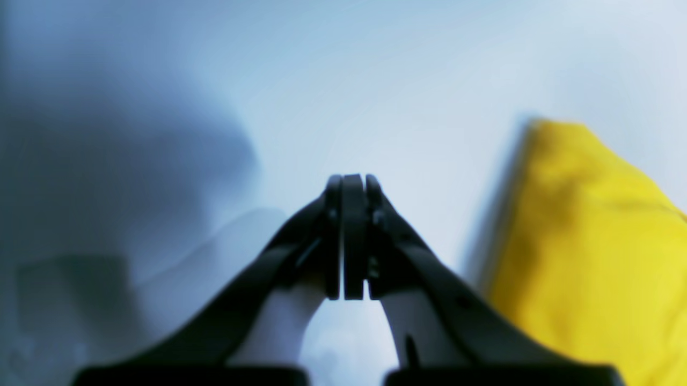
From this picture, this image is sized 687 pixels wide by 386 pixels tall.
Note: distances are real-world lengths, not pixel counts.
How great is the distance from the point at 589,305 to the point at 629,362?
56 millimetres

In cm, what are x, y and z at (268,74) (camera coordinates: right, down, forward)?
(-4.8, -7.3, 17.4)

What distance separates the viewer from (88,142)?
149 millimetres

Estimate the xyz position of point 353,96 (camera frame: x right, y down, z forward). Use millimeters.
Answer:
(3, -64, 187)

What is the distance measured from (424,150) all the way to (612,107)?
0.606 feet

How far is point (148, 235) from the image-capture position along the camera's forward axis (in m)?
0.15

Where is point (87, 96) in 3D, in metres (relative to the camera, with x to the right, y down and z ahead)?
(-0.137, -0.052, 0.150)

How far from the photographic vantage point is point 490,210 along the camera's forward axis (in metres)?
0.20

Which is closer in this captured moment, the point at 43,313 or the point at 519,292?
the point at 43,313

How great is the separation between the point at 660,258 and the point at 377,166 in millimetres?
238

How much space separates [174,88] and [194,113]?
17 millimetres

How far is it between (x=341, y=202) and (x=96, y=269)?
0.14 m

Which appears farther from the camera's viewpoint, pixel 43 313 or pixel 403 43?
pixel 403 43

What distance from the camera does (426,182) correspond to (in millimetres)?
194

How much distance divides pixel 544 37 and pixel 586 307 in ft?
0.69

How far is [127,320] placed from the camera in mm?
148

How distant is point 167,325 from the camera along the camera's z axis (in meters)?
0.15

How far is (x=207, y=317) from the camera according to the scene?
0.06 meters

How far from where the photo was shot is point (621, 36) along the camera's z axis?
0.843 ft

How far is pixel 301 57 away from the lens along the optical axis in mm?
181
